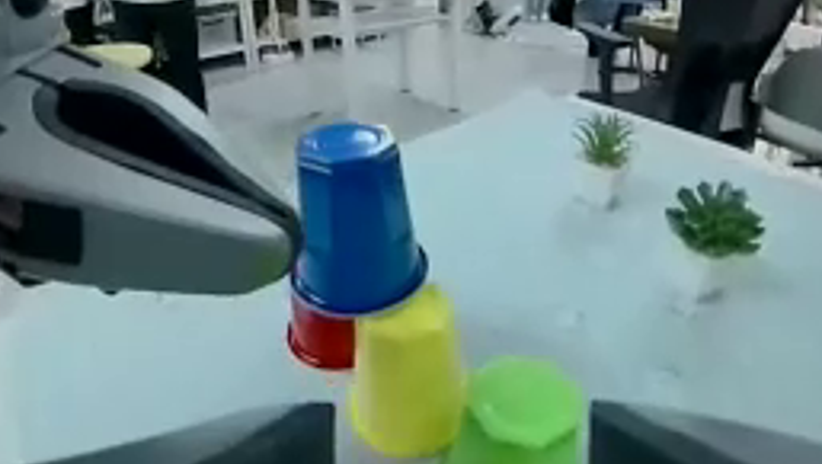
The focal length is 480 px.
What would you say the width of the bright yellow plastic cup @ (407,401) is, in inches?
2.1 inches

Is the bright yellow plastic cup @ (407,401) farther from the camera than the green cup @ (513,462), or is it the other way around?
the bright yellow plastic cup

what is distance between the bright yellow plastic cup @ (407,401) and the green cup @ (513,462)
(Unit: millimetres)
74 millimetres

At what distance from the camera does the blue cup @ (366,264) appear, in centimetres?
22.0 centimetres

